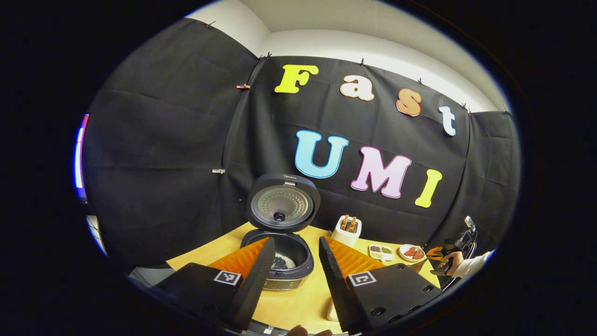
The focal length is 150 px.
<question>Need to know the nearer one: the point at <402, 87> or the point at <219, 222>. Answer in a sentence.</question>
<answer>Pretty sure it's the point at <402, 87>.</answer>
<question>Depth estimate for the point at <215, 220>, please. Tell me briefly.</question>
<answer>Approximately 98.3 cm.</answer>
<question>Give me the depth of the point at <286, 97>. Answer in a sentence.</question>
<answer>The camera is 98.1 cm from the point at <286, 97>.</answer>
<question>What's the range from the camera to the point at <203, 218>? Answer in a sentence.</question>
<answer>It's 87.7 cm away.</answer>
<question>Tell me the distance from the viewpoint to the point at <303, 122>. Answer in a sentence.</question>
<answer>The point at <303, 122> sits about 96.3 cm away.</answer>
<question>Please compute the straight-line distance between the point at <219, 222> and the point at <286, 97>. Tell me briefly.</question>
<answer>Roughly 121.2 cm.</answer>
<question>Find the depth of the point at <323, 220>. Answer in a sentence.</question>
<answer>It's about 96.4 cm away.</answer>
